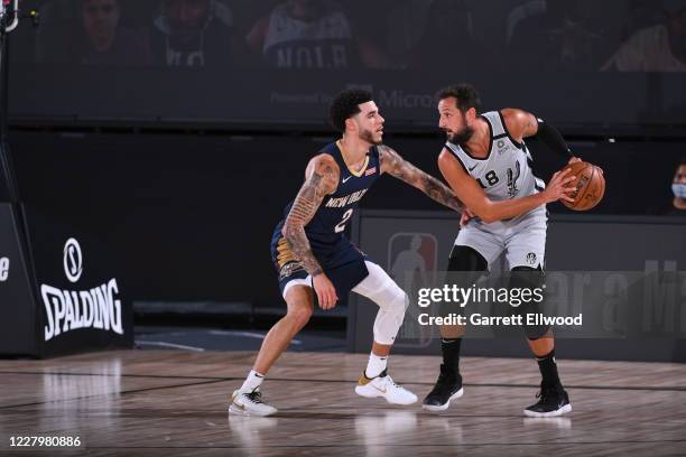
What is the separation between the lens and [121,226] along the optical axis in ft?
109

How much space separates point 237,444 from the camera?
12.8 m

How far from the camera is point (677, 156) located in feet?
101

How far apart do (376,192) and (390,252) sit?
959cm

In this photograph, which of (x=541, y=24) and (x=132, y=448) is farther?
(x=541, y=24)

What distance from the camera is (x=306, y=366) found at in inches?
834

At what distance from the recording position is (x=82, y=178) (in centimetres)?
3325

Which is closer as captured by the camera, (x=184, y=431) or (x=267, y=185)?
(x=184, y=431)

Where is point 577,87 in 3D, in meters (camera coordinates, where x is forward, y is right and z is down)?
(30.50, 2.77, -1.66)

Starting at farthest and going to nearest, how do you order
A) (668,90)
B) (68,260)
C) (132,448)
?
(668,90) → (68,260) → (132,448)

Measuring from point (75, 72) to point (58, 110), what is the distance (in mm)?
540

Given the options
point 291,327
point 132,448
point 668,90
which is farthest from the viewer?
point 668,90

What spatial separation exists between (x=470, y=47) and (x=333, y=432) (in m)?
17.5

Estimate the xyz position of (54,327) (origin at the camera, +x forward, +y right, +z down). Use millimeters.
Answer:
(21516, -2400, 825)

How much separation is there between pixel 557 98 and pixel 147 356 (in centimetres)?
939

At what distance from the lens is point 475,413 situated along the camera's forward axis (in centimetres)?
1537

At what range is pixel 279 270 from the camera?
15555mm

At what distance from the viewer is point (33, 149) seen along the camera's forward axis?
32.8 meters

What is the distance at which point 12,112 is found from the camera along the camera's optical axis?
103 feet

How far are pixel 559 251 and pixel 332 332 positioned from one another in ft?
26.5

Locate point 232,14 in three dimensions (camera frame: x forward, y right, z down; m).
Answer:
(31.31, -1.34, -2.60)

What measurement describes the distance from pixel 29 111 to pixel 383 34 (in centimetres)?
445
